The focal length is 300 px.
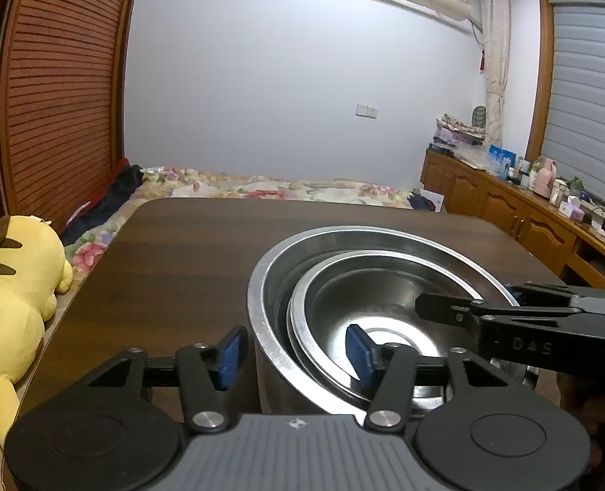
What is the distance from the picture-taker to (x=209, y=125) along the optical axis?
188.9 centimetres

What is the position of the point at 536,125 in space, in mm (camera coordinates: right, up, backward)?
(1546, 826, -1416)

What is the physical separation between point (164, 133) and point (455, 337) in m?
2.17

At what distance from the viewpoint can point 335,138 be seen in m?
2.07

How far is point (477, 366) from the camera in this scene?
0.265 feet

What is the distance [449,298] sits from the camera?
0.17 m

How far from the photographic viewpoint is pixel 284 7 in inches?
61.52

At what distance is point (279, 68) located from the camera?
1.78 metres

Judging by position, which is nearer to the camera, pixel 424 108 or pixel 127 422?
pixel 127 422

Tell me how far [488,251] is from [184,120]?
6.604 feet

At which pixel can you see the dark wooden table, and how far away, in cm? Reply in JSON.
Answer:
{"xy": [175, 265], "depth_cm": 27.9}

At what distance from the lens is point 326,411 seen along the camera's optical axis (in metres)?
0.09

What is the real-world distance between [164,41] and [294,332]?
7.285 ft

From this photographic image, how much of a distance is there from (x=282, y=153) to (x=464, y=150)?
1279mm

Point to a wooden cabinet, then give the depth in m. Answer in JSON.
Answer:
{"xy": [497, 200], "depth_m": 1.437}

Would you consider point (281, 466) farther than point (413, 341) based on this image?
No

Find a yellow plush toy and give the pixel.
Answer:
(15, 297)

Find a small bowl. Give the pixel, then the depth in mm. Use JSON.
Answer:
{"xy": [336, 300], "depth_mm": 196}

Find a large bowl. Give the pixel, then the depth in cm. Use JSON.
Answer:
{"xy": [376, 231], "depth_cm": 21.4}

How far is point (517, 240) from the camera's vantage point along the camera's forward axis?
4.201 ft

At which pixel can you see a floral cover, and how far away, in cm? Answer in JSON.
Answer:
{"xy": [255, 188], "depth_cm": 132.1}

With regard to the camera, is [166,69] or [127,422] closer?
[127,422]

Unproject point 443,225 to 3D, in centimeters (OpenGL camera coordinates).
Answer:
(24.5, 3.7, -48.2)
